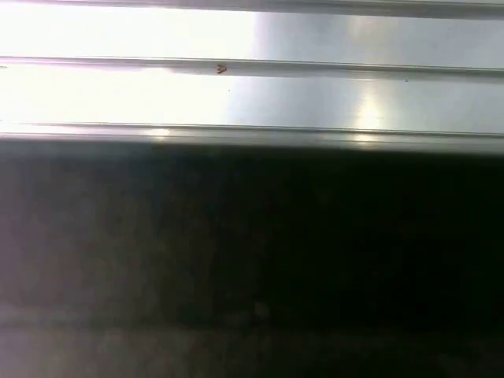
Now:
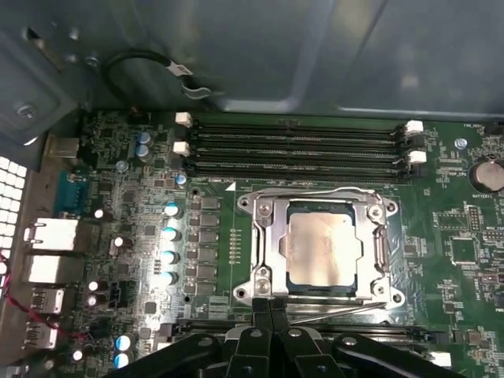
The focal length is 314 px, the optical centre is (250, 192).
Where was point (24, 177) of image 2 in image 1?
out of view
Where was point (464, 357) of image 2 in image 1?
out of view
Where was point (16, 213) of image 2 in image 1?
out of view
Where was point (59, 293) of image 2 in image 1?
out of view
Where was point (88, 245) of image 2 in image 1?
out of view
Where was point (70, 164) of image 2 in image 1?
out of view
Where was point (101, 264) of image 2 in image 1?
out of view
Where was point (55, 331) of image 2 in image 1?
out of view
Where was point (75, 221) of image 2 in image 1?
out of view
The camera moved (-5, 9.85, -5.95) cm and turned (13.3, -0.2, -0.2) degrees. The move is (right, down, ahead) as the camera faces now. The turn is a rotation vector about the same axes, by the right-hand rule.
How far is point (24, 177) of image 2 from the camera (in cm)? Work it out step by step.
Same point in image 1: out of view, so can't triangulate
Depth by eye ~ 16.4 cm
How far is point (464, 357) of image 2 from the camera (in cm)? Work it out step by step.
Same point in image 1: out of view, so can't triangulate
Depth by eye ~ 18.1 cm
